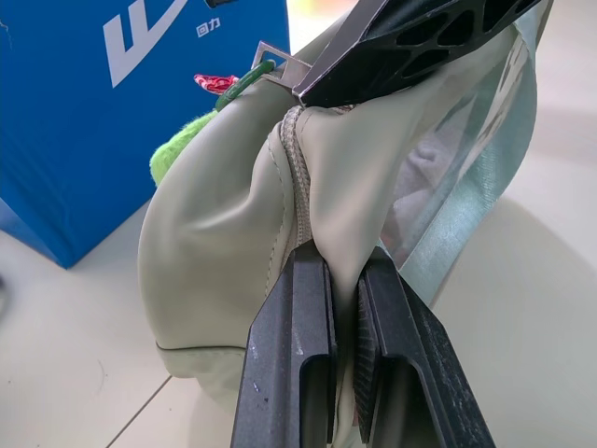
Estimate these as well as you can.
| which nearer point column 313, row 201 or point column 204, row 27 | Point column 313, row 201. |
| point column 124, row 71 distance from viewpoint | 24.7 cm. |
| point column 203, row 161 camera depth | 10.1 cm. |
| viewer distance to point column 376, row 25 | 8.3 cm. |
